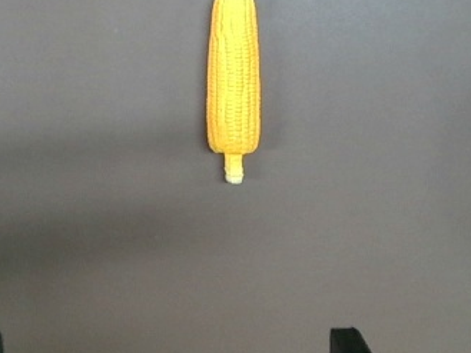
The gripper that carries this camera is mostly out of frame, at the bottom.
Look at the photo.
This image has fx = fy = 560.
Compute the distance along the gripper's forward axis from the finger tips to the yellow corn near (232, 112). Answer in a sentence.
Along where the gripper points, the separation between its tips and the yellow corn near (232, 112) is 347 millimeters.

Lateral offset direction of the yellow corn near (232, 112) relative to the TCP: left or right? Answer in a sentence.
Relative to my fingers, the yellow corn near (232, 112) is on my right.

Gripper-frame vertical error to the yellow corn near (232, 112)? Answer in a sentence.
The up/down move of the end effector in its own frame that lines it up with the yellow corn near (232, 112) is 41 millimeters up.

